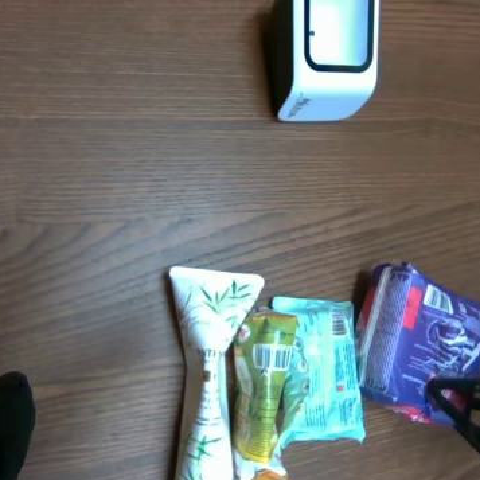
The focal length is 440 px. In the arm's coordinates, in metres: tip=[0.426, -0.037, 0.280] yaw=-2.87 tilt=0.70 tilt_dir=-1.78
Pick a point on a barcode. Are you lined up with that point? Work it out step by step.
Barcode: at (272, 355)
Where the gripper would land if lowered vertically: (125, 334)
Gap right in the image ≈ 0.106 m
Gap up in the image ≈ -0.015 m
Image right, in the arm's axes = (cos(yaw), sin(yaw)) = (cos(-2.87), sin(-2.87)) = (-0.963, -0.268)
Image up, in the arm's axes = (-sin(yaw), cos(yaw)) = (0.268, -0.963)
Move = gap right × image right + gap up × image up = 0.106 × (-0.963, -0.268) + (-0.015) × (0.268, -0.963) = (-0.106, -0.014) m
Goal = tip + move = (0.426, -0.037) + (-0.106, -0.014) = (0.320, -0.051) m
Distance to move = √((-0.106)² + (-0.014)²) = 0.107 m
Lined up (within 0.02 m)? 0.107 ≥ 0.02, so no
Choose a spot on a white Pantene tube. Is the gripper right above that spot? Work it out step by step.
White Pantene tube: at (215, 295)
Where the gripper would land if lowered vertically: (125, 334)
Gap right in the image ≈ 0.068 m
Gap up in the image ≈ 0.032 m
Image right, in the arm's axes = (cos(yaw), sin(yaw)) = (cos(-2.87), sin(-2.87)) = (-0.963, -0.268)
Image up, in the arm's axes = (-sin(yaw), cos(yaw)) = (0.268, -0.963)
Move = gap right × image right + gap up × image up = 0.068 × (-0.963, -0.268) + 0.032 × (0.268, -0.963) = (-0.057, -0.049) m
Goal = tip + move = (0.426, -0.037) + (-0.057, -0.049) = (0.369, -0.086) m
Distance to move = √((-0.057)² + (-0.049)²) = 0.075 m
Lined up (within 0.02 m)? 0.075 ≥ 0.02, so no
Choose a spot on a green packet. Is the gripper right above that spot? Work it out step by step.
Green packet: at (323, 408)
Where the gripper would land if lowered vertically: (125, 334)
Gap right in the image ≈ 0.160 m
Gap up in the image ≈ -0.062 m
Image right, in the arm's axes = (cos(yaw), sin(yaw)) = (cos(-2.87), sin(-2.87)) = (-0.963, -0.268)
Image up, in the arm's axes = (-sin(yaw), cos(yaw)) = (0.268, -0.963)
Move = gap right × image right + gap up × image up = 0.160 × (-0.963, -0.268) + (-0.062) × (0.268, -0.963) = (-0.171, 0.017) m
Goal = tip + move = (0.426, -0.037) + (-0.171, 0.017) = (0.255, -0.020) m
Distance to move = √((-0.171)² + 0.017²) = 0.172 m
Lined up (within 0.02 m)? 0.172 ≥ 0.02, so no
